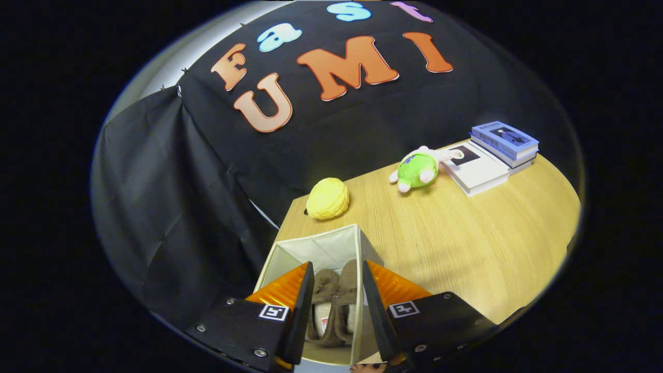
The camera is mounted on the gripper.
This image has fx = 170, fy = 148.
how far away is the green plush toy at (416, 169) from the camera in this shot
1: 43.8 centimeters
2: 77.8 centimeters
3: 24.7 centimeters
4: 137.9 centimeters

1

How far into the scene is the wooden table at (466, 244), counting from the camera?
1: 7.9 centimeters
2: 27.6 centimeters
3: 14.7 centimeters

2

Distance of the white book at (476, 168) from the lens?
1: 38.4 centimeters
2: 20.3 centimeters

1

